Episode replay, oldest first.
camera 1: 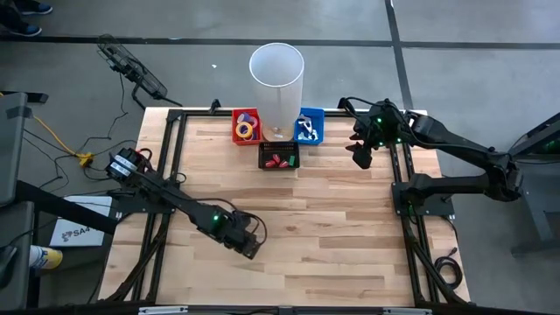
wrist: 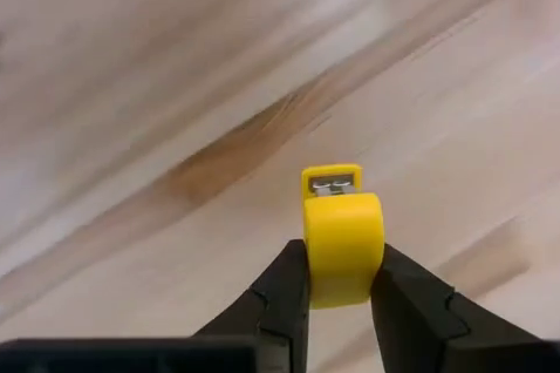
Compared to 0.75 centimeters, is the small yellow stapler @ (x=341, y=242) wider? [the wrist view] Yes.
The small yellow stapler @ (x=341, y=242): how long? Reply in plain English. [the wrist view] 3.6 centimeters end to end.
